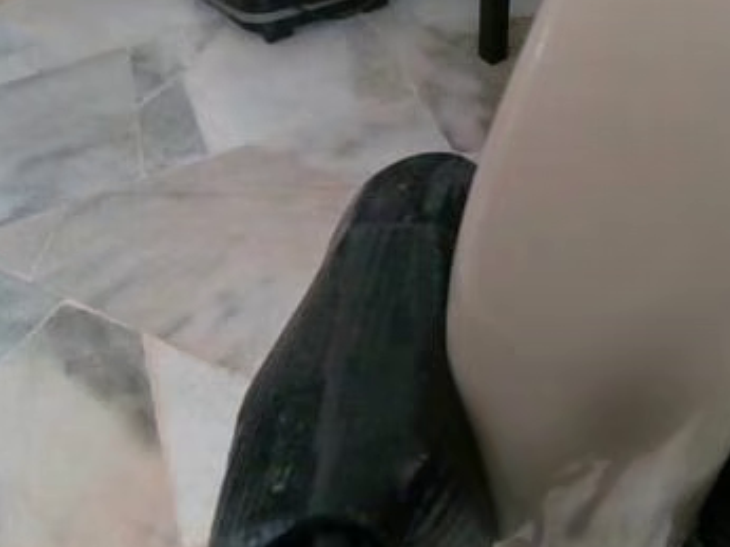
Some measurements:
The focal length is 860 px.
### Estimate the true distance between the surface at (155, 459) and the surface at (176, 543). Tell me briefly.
That's roughly 9.1 cm.

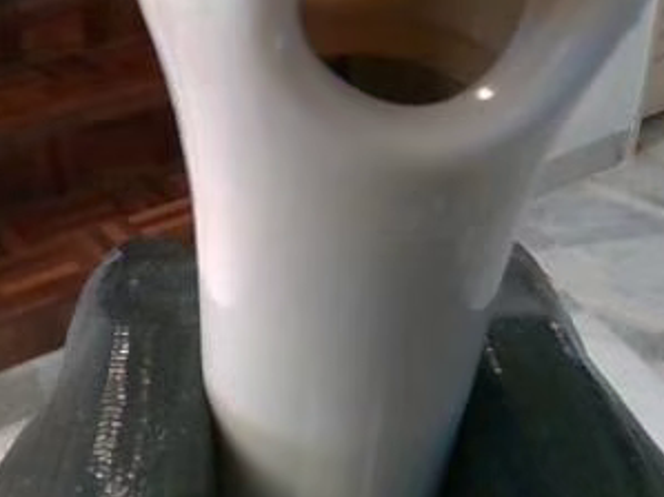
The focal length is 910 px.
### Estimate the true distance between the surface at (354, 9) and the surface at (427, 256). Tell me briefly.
That's roughly 1.7 cm.

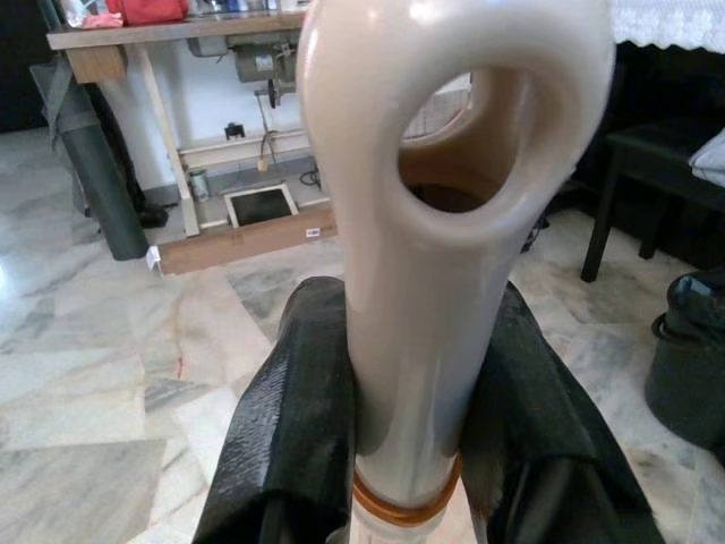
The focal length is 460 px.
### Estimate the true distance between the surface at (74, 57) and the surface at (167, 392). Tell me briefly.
That's roughly 91.9 cm.

